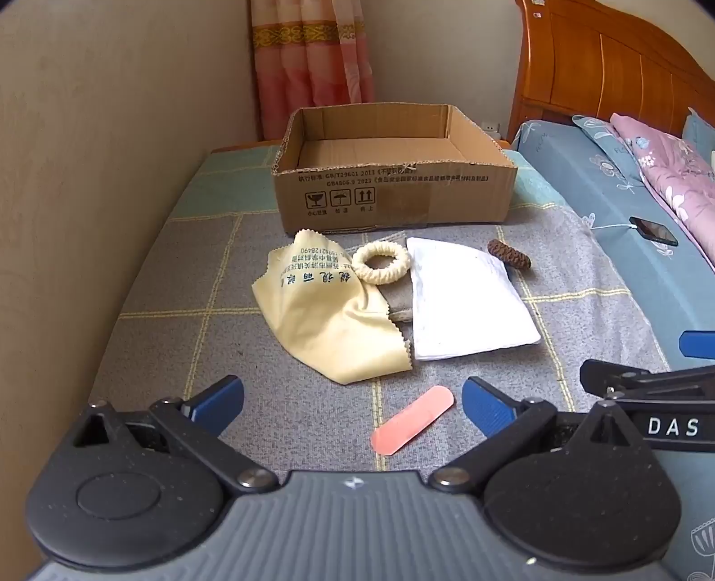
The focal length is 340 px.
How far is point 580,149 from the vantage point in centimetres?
86.1

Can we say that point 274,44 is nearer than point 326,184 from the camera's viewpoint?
No

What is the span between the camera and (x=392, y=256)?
28.5 centimetres

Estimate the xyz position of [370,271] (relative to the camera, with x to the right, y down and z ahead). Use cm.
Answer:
(1.0, -1.5, 26.3)

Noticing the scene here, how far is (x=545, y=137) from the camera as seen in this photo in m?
0.908

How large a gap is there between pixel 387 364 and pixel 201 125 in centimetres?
53.3

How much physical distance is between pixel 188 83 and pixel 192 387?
0.484 metres

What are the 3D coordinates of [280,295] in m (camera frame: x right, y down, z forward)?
(-0.062, 0.003, 0.265)

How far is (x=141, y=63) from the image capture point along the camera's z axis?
0.943 ft

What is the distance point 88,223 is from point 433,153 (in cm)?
45.6

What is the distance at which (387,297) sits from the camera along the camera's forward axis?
0.271 metres

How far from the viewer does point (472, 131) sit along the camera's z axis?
1.334ft

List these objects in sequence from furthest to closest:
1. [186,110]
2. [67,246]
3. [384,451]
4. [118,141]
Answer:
[186,110] → [118,141] → [67,246] → [384,451]

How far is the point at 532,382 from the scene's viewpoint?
0.229m

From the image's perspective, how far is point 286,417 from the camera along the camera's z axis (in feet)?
0.718

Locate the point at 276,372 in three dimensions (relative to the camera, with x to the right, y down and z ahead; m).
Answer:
(-0.062, 0.062, 0.244)

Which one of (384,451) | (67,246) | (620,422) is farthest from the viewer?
(67,246)

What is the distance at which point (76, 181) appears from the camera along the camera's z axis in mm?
226

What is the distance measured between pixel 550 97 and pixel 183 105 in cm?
120.9

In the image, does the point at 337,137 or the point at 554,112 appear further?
the point at 554,112

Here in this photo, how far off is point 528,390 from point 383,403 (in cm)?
11.4

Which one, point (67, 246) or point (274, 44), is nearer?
point (67, 246)

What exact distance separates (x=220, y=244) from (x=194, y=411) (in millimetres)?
289
